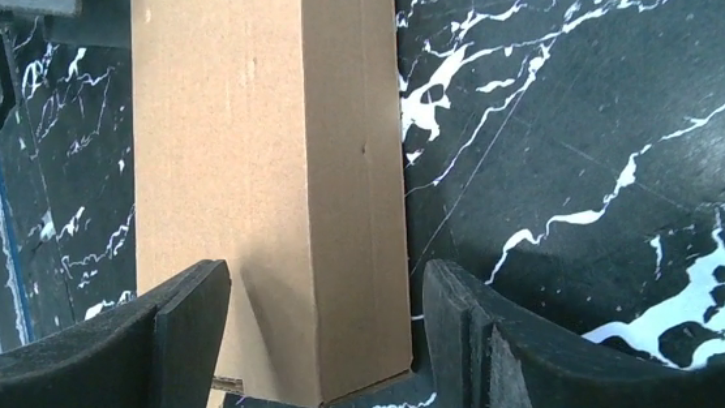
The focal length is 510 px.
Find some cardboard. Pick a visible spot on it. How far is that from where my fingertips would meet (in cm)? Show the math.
Where the fingertips would meet: at (322, 270), depth ≈ 14.9 cm
Cardboard: at (266, 95), depth ≈ 15.6 cm
Ahead = object depth − fingertip depth = 15.6 − 14.9 = 0.7 cm
Right of the fingertips ≈ -1.7 cm
Down from the fingertips ≈ -5.2 cm
Total distance = √(ahead² + right² + down²) = √(0.7² + (-1.7)² + (-5.2)²) = 5.5 cm
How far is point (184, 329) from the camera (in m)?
0.112
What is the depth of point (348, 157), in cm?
16.0
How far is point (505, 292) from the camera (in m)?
0.163
